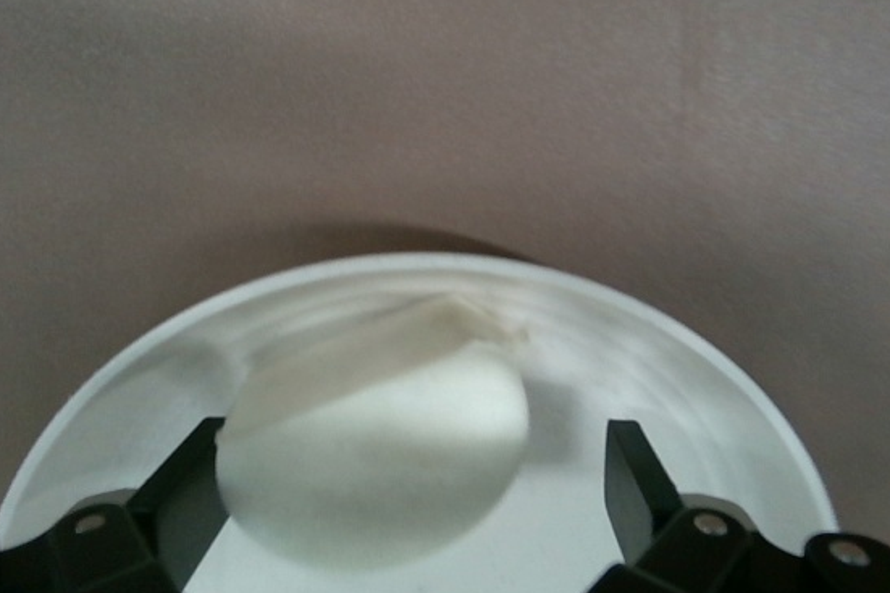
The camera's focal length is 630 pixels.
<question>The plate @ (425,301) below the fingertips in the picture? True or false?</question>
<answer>False</answer>
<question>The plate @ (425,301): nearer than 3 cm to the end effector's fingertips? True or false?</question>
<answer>False</answer>
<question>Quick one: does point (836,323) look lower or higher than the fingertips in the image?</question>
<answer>Higher</answer>
